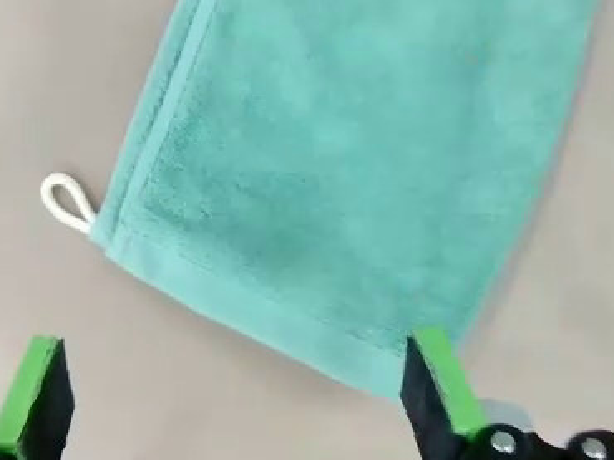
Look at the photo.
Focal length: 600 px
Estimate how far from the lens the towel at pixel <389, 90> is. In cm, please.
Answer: 25.2cm
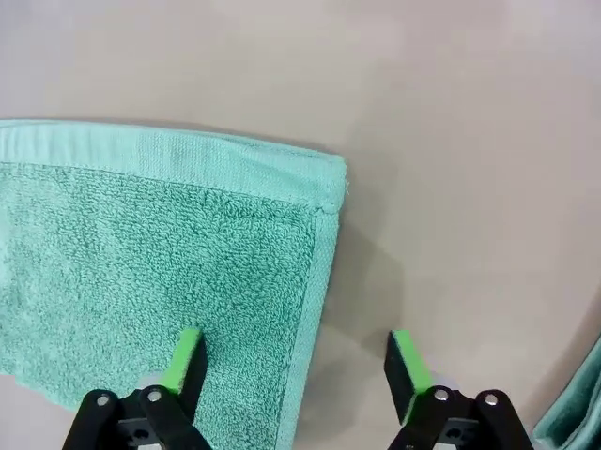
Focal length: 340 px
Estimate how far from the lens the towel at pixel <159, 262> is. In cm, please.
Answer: 14.0cm
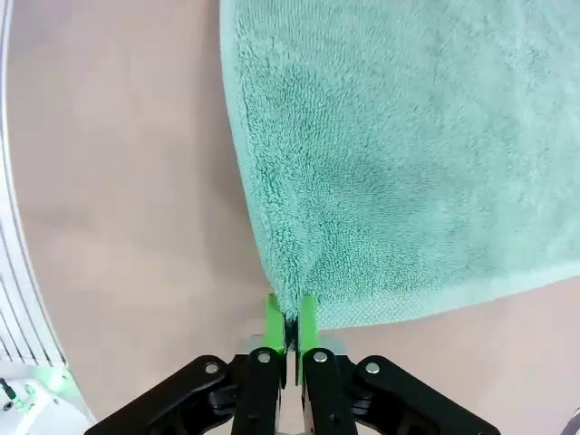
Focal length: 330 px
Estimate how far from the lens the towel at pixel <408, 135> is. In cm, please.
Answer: 14.8cm
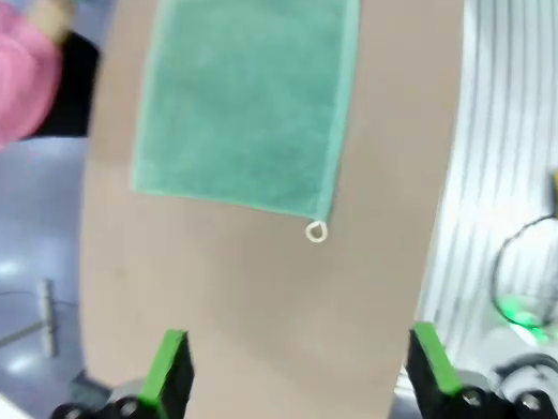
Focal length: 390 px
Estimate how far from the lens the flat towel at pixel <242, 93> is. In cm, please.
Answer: 55.6cm
